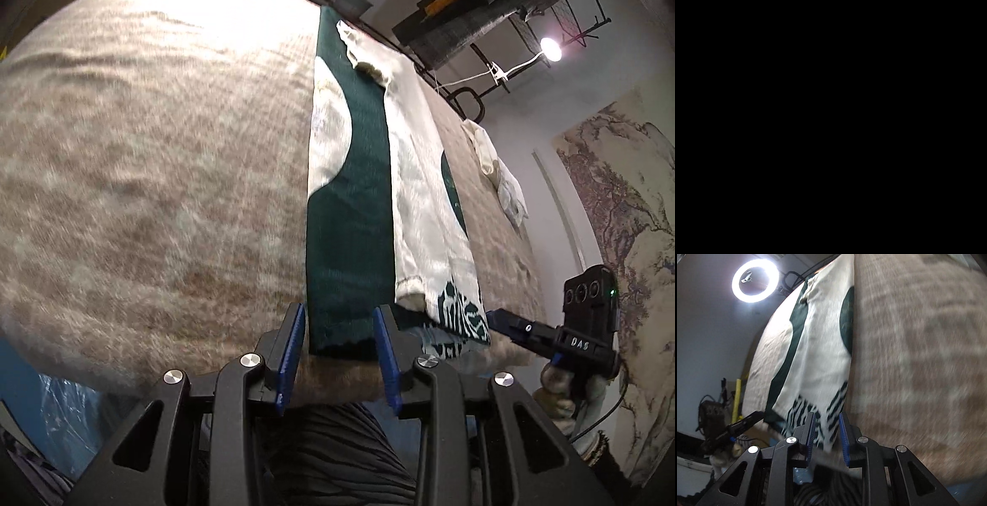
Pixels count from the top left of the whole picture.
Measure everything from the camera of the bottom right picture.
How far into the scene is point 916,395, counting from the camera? 9.7 centimetres.
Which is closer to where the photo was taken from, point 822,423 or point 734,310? Point 822,423.
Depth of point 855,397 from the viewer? 14.0 centimetres.
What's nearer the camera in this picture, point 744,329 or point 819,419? Point 819,419.
